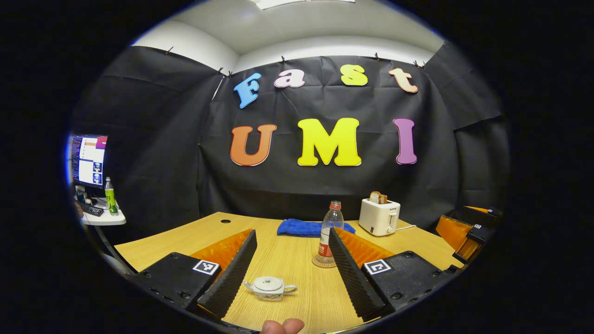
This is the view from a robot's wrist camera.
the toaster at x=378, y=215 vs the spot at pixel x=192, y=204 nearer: the toaster at x=378, y=215
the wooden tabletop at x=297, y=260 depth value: 37.4 centimeters
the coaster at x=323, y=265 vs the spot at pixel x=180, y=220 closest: the coaster at x=323, y=265
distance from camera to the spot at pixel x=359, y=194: 70.3 centimeters
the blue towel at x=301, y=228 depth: 59.6 centimeters
